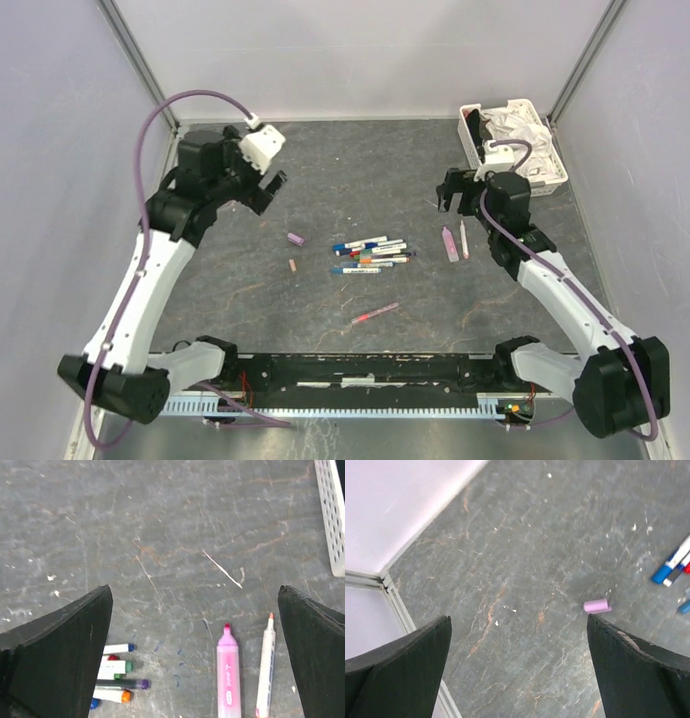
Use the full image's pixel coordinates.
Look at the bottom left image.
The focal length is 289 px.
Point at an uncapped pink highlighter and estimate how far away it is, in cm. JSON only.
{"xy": [227, 671], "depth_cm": 30.2}
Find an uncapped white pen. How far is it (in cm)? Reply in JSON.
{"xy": [265, 664], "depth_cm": 30.5}
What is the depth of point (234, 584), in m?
0.348
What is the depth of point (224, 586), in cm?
34.9
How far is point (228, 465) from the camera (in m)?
0.409
